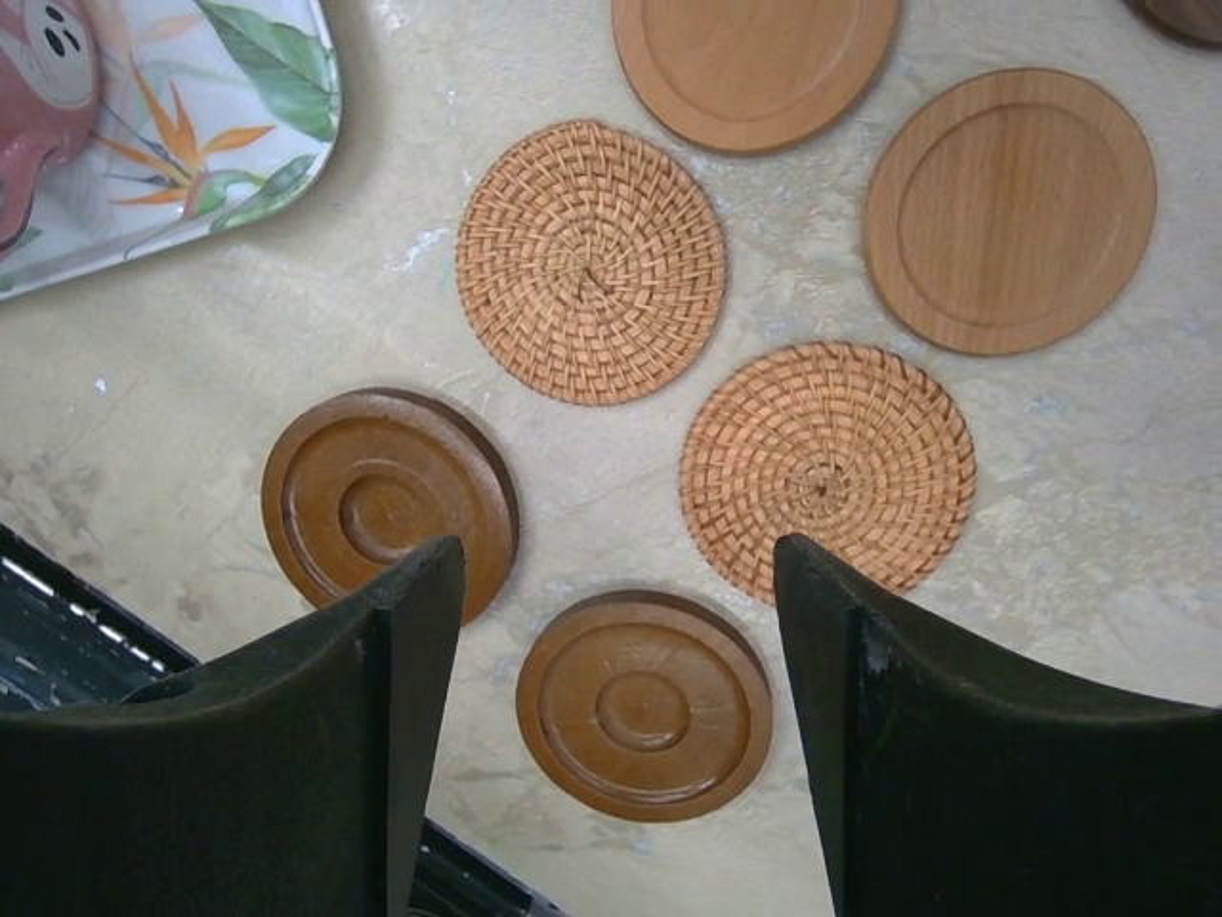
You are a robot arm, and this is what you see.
Suppose a toy car drives from the leaf-patterned tray at [218, 123] straight to the photo's right side. Does it have to cross the middle of the photo? yes
Is there more horizontal room between the leaf-patterned tray at [218, 123] and the right edge of the photo than between it and the left edge? yes
